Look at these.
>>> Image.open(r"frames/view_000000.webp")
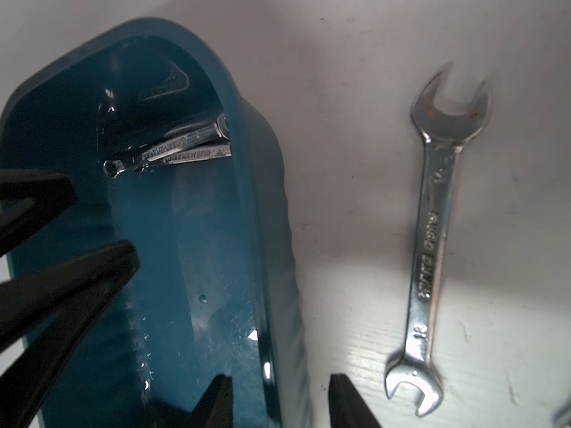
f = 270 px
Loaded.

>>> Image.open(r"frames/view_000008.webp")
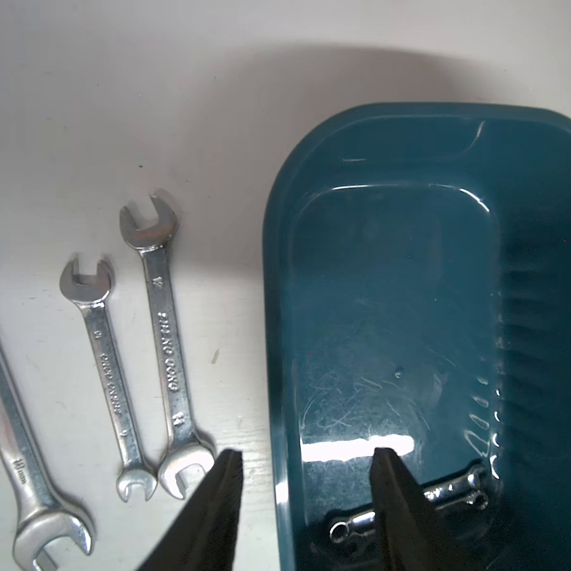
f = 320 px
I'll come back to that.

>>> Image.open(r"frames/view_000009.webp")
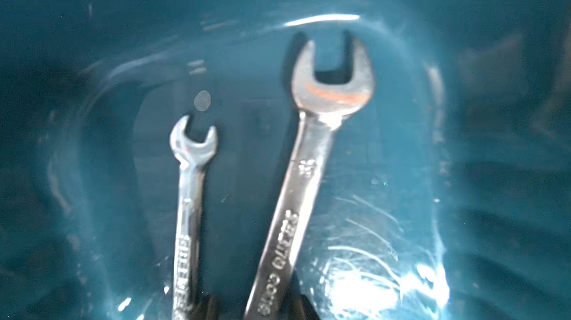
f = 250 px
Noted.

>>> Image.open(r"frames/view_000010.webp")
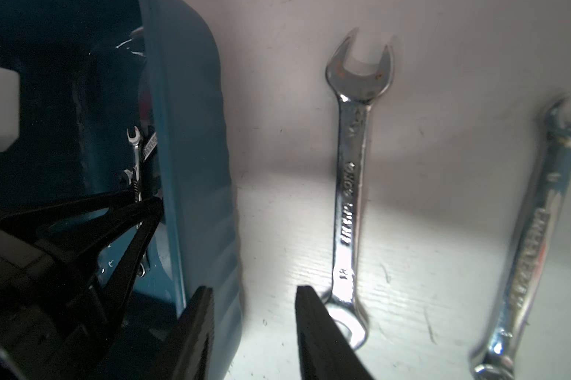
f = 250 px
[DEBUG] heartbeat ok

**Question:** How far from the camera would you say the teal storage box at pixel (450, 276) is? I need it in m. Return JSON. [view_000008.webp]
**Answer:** {"result_m": 0.197}

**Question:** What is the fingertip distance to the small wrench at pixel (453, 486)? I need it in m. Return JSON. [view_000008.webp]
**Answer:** {"result_m": 0.161}

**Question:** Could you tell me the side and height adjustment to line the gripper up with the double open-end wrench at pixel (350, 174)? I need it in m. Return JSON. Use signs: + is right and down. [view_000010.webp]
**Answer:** {"right_m": 0.048, "down_m": -0.027}

